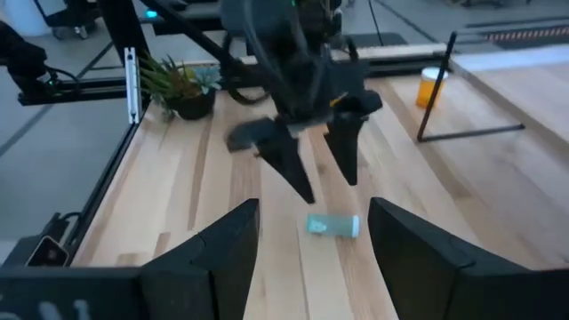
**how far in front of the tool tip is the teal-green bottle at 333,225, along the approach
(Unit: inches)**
8.3 in more.

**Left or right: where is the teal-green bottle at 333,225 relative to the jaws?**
The answer is right.

